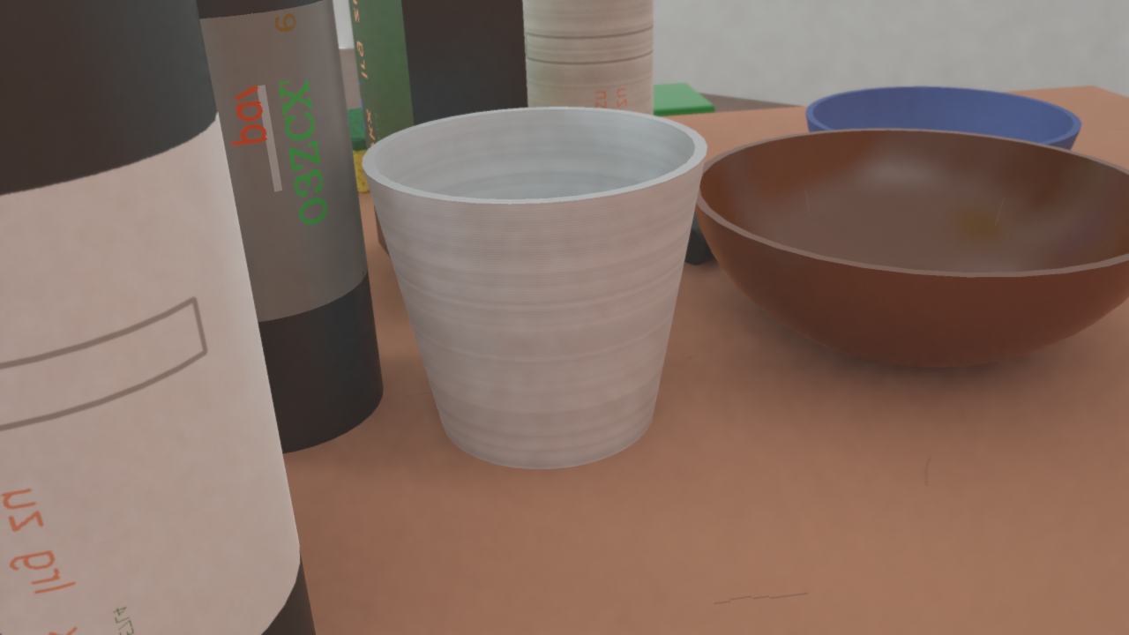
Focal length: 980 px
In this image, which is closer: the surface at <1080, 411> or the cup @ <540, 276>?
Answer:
the cup @ <540, 276>
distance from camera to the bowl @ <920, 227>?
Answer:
approximately 0.364 meters
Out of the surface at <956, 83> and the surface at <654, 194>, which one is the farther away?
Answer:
the surface at <956, 83>
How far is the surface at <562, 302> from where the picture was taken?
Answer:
approximately 0.228 meters
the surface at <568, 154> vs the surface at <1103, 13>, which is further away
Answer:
the surface at <1103, 13>
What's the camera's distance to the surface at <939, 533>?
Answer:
approximately 0.229 meters
